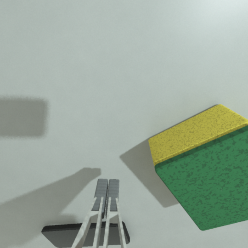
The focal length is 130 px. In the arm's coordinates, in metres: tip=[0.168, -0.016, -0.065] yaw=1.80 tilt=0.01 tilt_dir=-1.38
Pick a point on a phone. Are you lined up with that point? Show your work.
Phone: pixel (70, 231)
Going straight down, the gripper lands at: (112, 159)
Gap right in the image ≈ -0.065 m
Gap up in the image ≈ -0.154 m
Image right, in the arm's axes = (cos(yaw), sin(yaw)) = (cos(1.80), sin(1.80)) = (-0.227, 0.974)
Image up, in the arm's axes = (-sin(yaw), cos(yaw)) = (-0.974, -0.227)
Move = gap right × image right + gap up × image up = -0.065 × (-0.227, 0.974) + (-0.154) × (-0.974, -0.227) = (0.165, -0.028) m
Target = tip + move = (0.168, -0.016) + (0.165, -0.028) = (0.333, -0.044) m
Distance to move = √(0.165² + (-0.028)²) = 0.167 m
Lined up (within 0.02 m)? 0.167 ≥ 0.02, so no
